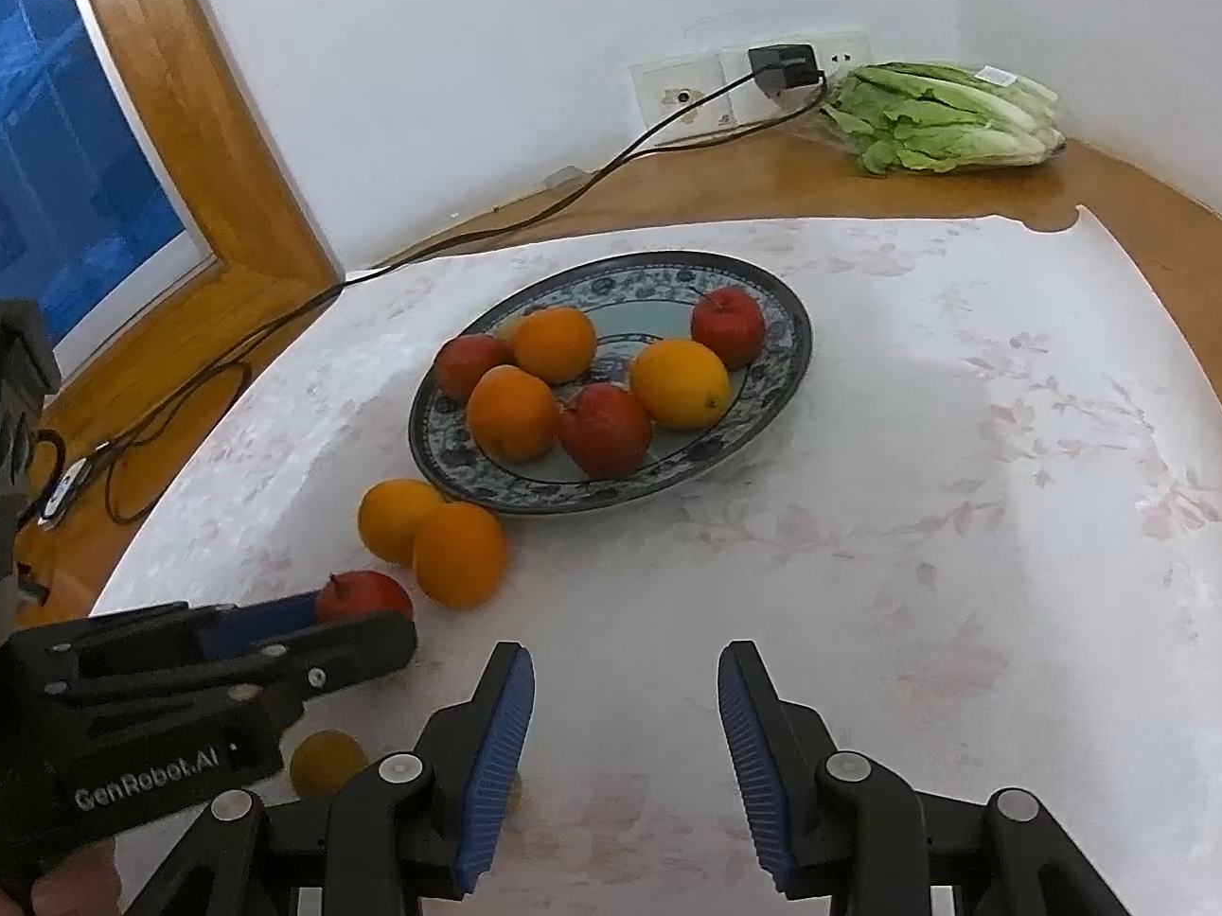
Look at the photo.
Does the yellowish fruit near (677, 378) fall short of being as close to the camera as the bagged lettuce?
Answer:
no
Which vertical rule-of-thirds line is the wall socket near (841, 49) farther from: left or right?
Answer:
left
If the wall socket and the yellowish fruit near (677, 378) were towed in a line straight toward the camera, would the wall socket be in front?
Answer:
no
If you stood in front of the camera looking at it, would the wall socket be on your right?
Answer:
no
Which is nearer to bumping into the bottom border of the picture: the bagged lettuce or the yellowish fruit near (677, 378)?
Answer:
the yellowish fruit
